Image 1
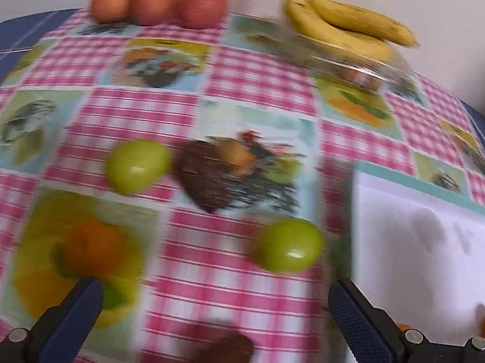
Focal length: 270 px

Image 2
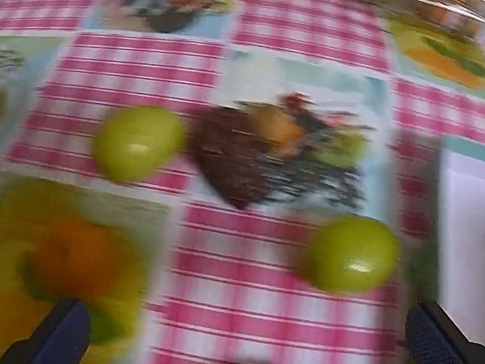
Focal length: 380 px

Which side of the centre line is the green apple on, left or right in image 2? left
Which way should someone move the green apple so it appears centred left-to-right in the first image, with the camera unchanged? right
